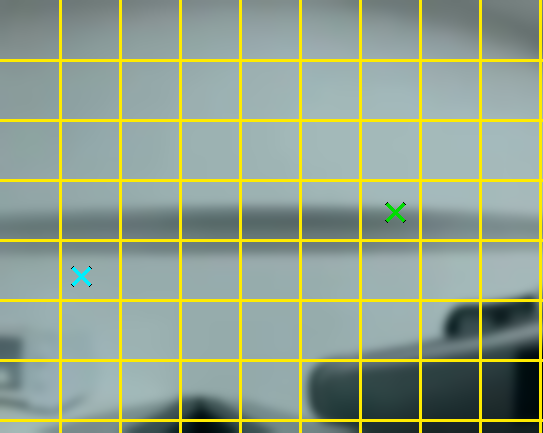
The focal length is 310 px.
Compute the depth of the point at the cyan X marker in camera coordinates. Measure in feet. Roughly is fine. 4 ft
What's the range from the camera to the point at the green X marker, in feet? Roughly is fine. 4 ft
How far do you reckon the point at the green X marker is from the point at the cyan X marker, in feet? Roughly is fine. 4 ft
